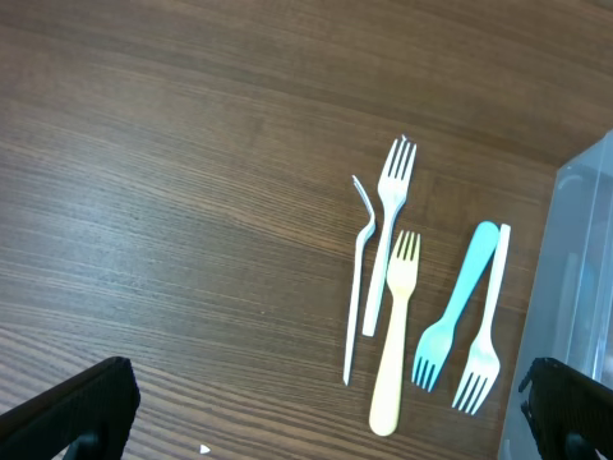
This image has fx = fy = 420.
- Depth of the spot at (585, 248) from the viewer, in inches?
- 12.4 inches
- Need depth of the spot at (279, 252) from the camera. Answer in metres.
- 0.339 metres
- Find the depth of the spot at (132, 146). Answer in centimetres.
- 35.3 centimetres
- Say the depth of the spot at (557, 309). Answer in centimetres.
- 33.9 centimetres
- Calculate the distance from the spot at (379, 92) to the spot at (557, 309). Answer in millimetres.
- 253 millimetres
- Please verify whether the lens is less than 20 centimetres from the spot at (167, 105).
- no
